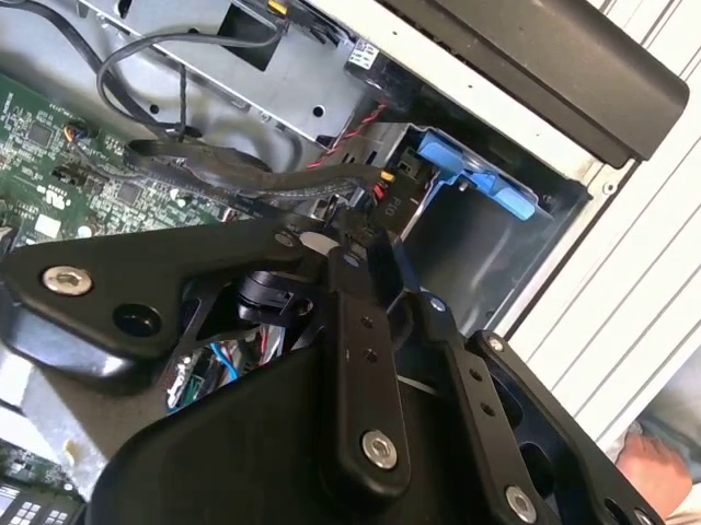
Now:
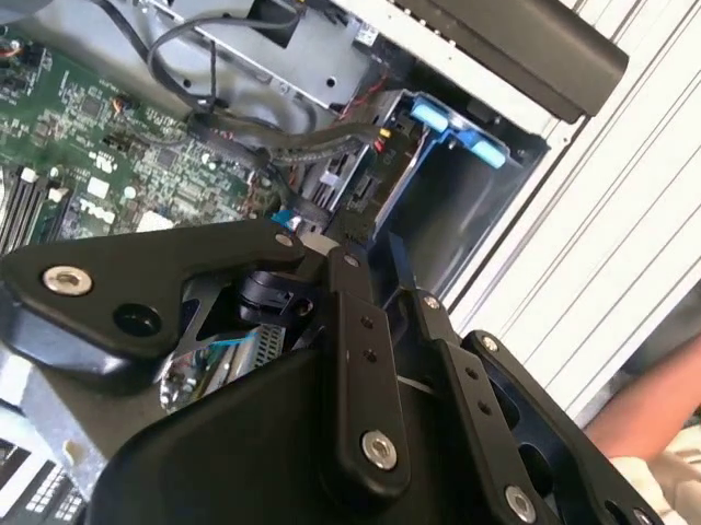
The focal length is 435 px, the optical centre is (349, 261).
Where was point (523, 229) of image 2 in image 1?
hidden
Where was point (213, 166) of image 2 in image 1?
[182, 203]
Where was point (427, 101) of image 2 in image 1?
[438, 137]
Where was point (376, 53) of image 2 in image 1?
[374, 78]
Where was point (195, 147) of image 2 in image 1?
[162, 180]
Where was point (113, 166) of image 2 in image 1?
[66, 202]
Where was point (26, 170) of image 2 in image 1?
out of view
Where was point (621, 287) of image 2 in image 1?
[635, 331]
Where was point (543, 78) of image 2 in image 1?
[586, 112]
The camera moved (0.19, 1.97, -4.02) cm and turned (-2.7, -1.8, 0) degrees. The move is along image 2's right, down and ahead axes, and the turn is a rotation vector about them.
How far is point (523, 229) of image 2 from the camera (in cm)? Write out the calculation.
Match in image 1: hidden, so can't triangulate
Depth by eye ~ 38.2 cm
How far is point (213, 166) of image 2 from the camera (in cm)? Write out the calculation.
Match in image 1: (182, 203)
Lens distortion: small
Corrected for the turn = (182, 203) rotated by (2.7, 1.8, 0) degrees = (196, 183)
Disparity in x = 196 - 213 = -17 px
Pixels from centre = 196 - 349 = -153 px
Depth = (focal length * move right - pixels from centre * move ahead) / disparity = (435 * 0.19 - (-153) * (-4.02)) / (-17) = (82.65 - 615.06) / (-17) = -532.41 / (-17) = 31.3 cm
